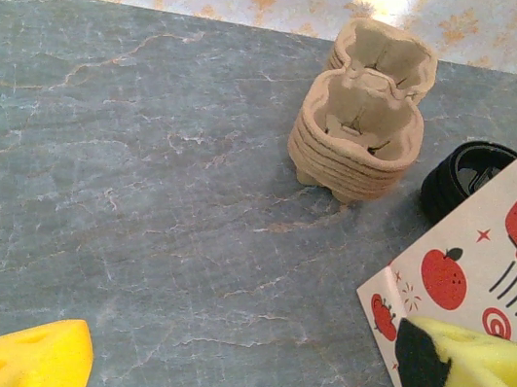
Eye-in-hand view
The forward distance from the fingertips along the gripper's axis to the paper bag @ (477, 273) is ten centimetres.
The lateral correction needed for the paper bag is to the right.
